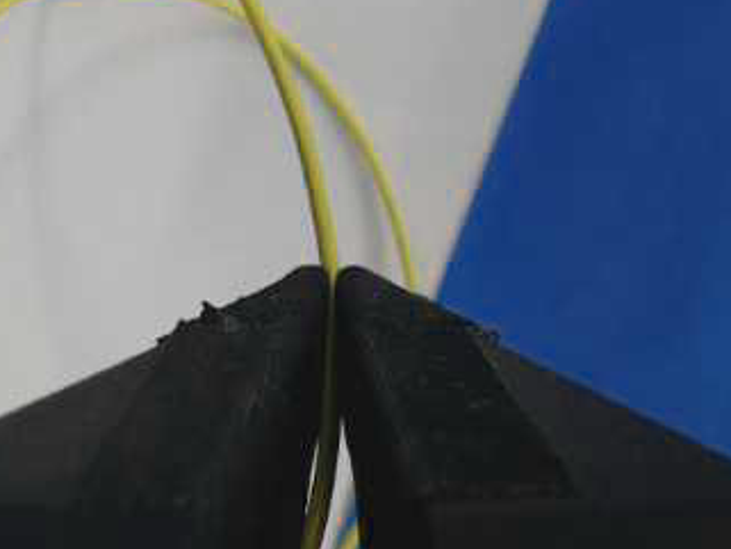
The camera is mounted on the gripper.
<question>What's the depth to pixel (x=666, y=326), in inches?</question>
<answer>12 in</answer>
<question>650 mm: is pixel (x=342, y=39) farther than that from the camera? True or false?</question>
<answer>False</answer>
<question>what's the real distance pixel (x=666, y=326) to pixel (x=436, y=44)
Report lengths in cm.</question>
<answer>8 cm</answer>
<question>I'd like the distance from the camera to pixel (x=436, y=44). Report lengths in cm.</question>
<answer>29 cm</answer>
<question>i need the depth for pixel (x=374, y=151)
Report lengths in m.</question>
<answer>0.29 m</answer>
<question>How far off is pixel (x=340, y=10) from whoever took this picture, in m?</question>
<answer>0.28 m</answer>
